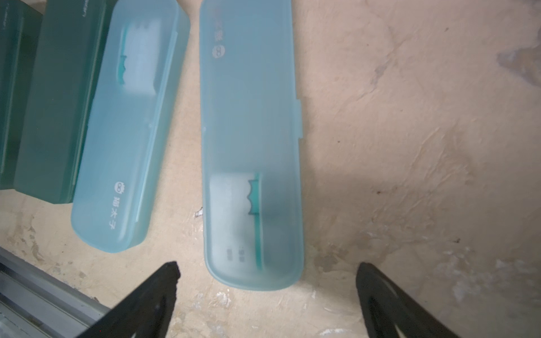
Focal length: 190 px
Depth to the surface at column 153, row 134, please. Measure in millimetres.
around 159 millimetres

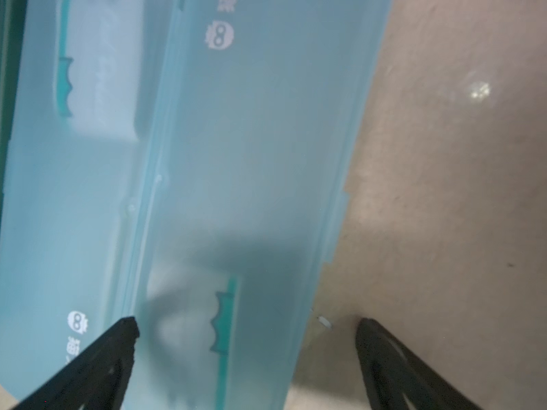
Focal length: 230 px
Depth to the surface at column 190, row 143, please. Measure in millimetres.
around 88 millimetres

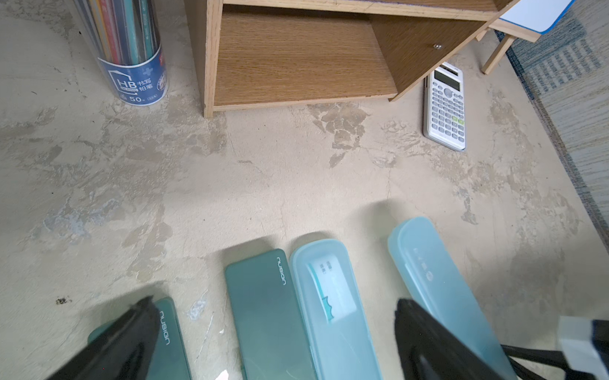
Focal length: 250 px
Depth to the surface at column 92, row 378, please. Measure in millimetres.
around 59 millimetres

